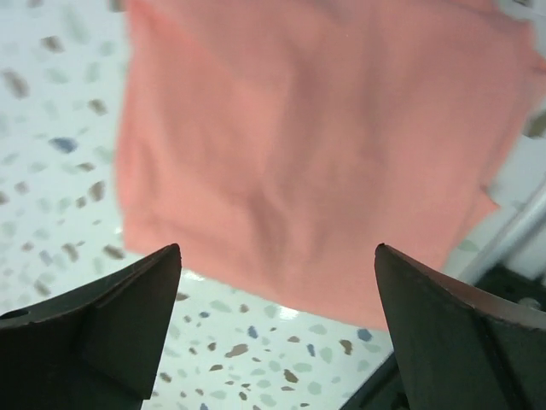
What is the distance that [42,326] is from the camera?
0.062 metres

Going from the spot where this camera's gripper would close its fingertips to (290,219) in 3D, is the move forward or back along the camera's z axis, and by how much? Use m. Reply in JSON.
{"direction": "forward", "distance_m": 0.081}

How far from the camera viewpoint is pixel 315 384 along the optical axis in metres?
0.338

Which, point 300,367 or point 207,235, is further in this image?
point 300,367

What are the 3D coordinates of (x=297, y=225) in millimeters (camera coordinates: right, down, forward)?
(12, 11, 231)

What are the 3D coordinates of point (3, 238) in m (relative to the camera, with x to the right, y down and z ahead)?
(-0.271, 0.028, 0.326)

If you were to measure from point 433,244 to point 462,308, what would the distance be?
0.154 meters

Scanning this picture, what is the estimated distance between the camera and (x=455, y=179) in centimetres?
21.1

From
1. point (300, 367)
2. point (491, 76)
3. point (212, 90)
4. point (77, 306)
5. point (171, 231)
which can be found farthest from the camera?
point (300, 367)

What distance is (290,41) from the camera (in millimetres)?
205

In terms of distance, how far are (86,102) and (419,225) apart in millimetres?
253

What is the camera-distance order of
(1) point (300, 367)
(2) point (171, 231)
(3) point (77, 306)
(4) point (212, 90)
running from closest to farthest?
1. (3) point (77, 306)
2. (4) point (212, 90)
3. (2) point (171, 231)
4. (1) point (300, 367)

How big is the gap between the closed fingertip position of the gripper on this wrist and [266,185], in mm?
87

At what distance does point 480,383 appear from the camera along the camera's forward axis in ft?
0.232

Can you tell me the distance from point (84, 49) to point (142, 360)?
8.72 inches

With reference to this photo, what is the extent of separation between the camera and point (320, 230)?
0.231m

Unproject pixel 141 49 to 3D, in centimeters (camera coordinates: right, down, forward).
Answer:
(-9.3, -10.7, 22.3)

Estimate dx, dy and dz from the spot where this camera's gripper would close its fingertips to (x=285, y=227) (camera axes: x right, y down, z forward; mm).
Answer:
(5, -6, 83)

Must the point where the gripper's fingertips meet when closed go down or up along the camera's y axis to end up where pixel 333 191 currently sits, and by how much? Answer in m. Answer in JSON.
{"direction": "up", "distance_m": 0.030}

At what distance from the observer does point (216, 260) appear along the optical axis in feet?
0.822

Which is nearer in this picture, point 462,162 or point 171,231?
point 462,162

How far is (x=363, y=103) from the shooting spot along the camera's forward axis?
8.39 inches

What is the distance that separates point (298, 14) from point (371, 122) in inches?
3.10

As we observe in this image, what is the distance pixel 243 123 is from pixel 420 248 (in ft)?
0.476

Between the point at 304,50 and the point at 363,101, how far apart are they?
4.8cm

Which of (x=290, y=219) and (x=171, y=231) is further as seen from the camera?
(x=171, y=231)

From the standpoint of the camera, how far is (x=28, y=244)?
323 millimetres
